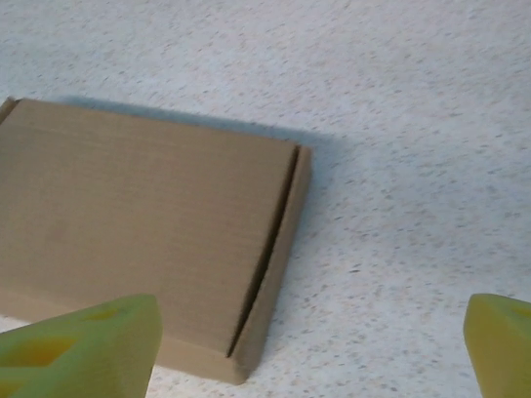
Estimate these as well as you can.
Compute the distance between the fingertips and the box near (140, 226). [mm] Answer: 211 millimetres.
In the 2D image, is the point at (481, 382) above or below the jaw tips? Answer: Below.
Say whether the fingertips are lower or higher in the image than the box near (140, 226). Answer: Lower.
